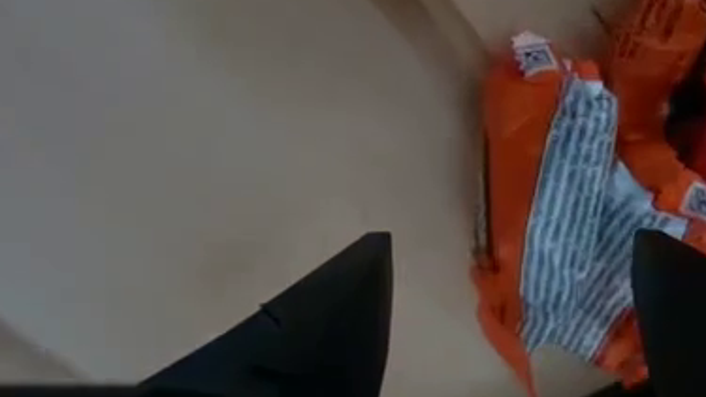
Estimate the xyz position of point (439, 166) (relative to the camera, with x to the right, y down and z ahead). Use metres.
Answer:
(0.020, -0.008, 0.142)

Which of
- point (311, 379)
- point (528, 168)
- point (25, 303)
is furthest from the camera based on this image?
point (25, 303)

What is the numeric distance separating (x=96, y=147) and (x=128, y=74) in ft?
0.066

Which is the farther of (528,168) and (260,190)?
(260,190)

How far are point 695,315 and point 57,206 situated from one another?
0.137 m

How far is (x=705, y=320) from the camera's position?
7.3 cm

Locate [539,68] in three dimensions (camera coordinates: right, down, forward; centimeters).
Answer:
(3.5, -2.4, 11.0)

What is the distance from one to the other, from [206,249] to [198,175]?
21mm

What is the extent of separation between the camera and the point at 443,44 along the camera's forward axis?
127 mm

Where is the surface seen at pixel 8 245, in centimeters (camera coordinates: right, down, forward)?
(-8.1, 1.1, 16.0)

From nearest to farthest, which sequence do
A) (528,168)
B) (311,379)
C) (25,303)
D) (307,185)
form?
(311,379) → (528,168) → (307,185) → (25,303)

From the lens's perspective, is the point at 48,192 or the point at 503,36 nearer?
the point at 503,36

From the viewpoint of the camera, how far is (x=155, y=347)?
17.6cm

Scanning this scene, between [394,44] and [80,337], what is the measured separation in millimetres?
115

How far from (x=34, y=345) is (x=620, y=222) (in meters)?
0.152

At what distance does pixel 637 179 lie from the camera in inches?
4.39

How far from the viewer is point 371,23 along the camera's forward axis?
0.125m

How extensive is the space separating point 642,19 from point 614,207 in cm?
3.7

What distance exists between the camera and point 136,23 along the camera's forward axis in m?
0.128

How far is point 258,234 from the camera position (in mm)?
155

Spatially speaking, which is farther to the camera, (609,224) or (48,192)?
(48,192)

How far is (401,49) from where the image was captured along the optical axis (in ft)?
0.419

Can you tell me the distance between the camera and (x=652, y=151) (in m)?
0.112
